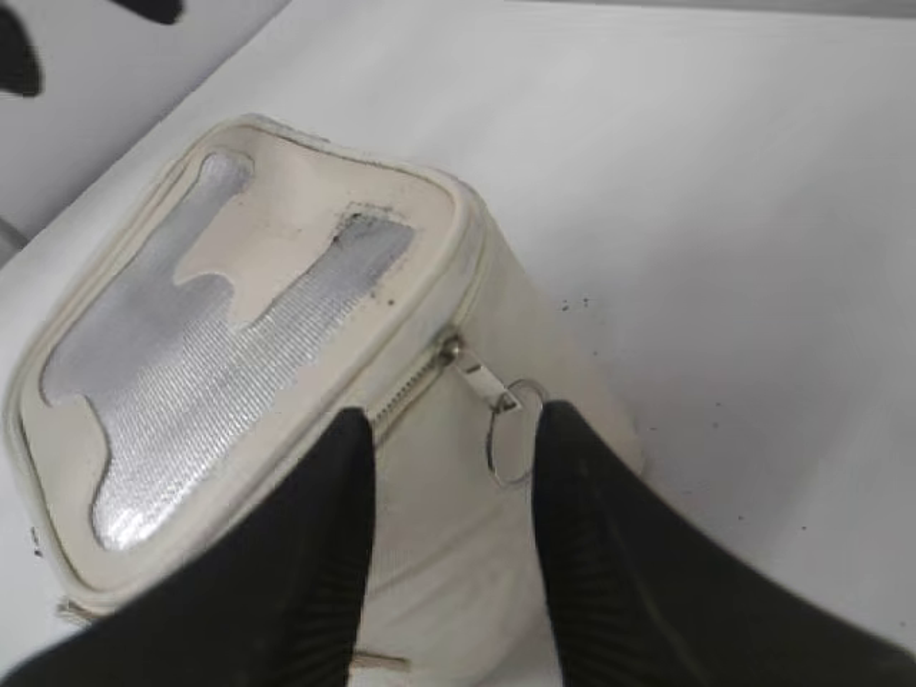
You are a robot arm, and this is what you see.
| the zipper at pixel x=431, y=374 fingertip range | 0.06 meters |
